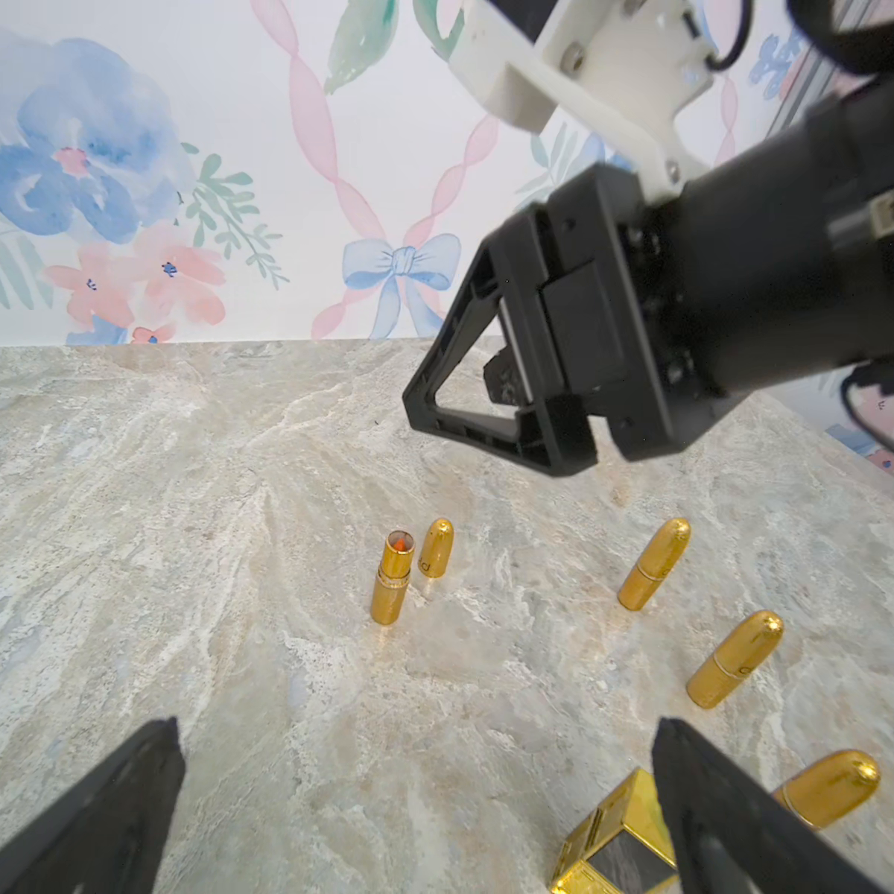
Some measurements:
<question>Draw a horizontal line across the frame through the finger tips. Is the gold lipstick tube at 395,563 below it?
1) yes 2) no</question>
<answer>2)</answer>
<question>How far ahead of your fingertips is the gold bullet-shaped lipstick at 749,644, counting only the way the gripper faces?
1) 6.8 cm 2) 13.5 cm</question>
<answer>2)</answer>
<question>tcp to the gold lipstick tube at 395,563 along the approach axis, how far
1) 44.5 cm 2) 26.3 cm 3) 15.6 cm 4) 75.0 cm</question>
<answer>3)</answer>
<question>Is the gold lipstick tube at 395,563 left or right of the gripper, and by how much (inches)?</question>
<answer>left by 0.5 in</answer>
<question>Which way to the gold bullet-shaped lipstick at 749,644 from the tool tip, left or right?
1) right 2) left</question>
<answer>1)</answer>
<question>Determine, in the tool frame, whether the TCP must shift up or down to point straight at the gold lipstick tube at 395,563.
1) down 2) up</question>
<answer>1)</answer>
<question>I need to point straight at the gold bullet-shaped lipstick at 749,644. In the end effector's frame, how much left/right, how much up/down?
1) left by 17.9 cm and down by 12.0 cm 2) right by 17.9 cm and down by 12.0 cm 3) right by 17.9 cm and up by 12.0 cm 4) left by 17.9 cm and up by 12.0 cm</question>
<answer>2)</answer>
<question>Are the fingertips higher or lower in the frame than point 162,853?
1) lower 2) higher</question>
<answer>2)</answer>
